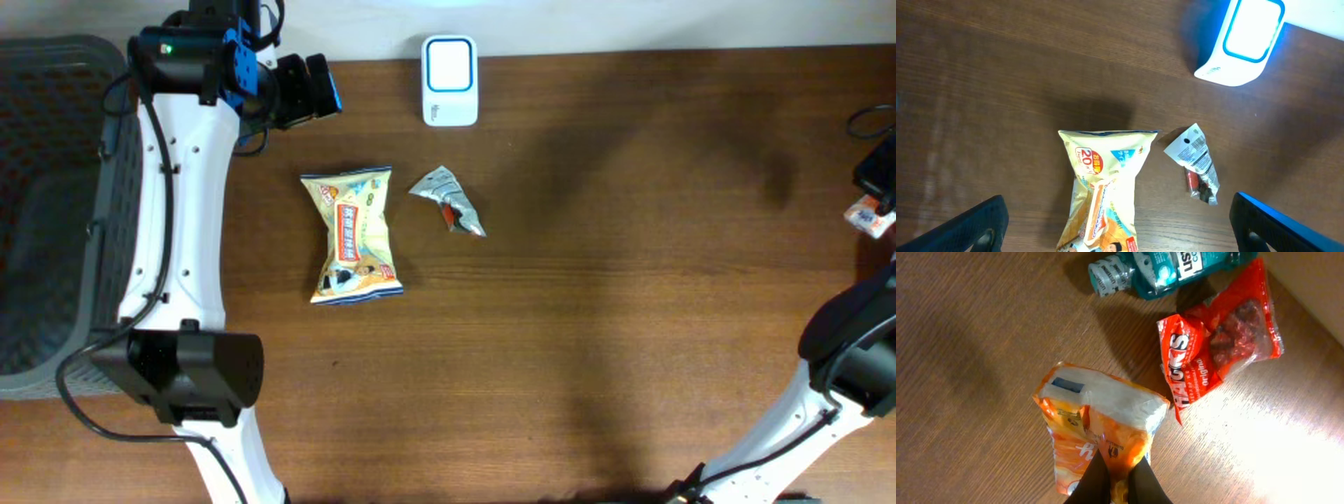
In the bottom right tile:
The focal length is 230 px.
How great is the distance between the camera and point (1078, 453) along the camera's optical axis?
0.100 metres

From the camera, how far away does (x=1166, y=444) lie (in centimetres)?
26.8

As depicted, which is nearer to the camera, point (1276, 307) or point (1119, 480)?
point (1119, 480)

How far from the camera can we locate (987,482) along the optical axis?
0.763ft

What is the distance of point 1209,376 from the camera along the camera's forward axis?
0.760ft

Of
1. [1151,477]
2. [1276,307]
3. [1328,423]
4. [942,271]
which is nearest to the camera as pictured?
[1151,477]

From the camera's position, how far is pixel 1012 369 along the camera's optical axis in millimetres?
229

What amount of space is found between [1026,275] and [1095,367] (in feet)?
0.375

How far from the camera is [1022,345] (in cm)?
22.9

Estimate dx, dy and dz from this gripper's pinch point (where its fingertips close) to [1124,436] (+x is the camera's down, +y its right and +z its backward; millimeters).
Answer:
(-16, 2, 20)

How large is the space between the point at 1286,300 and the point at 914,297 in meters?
0.406

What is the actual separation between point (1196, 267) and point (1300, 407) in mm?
237

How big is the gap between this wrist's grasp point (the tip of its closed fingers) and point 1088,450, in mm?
13

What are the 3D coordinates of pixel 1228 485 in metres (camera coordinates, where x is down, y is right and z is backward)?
(0.139, 0.141, -0.289)

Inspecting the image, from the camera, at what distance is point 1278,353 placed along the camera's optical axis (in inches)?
9.32

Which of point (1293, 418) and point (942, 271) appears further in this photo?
point (1293, 418)

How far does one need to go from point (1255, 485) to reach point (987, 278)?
1.303ft

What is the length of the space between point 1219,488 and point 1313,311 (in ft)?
0.840

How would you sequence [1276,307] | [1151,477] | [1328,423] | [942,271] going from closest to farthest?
[1151,477] → [942,271] → [1276,307] → [1328,423]

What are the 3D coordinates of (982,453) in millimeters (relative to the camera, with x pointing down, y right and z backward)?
(77, -138, -230)

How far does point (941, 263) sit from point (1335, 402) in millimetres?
495

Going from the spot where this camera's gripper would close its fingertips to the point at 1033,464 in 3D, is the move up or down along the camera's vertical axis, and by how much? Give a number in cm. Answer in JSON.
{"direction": "down", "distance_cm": 5.8}

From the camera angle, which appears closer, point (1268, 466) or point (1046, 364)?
point (1046, 364)

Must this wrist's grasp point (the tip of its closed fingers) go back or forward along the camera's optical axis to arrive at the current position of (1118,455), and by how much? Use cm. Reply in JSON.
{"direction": "back", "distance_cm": 2.0}

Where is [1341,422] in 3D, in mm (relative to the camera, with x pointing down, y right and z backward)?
(63, 313, -315)

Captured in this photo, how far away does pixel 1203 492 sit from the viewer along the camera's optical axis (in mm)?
283

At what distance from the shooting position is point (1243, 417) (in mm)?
285
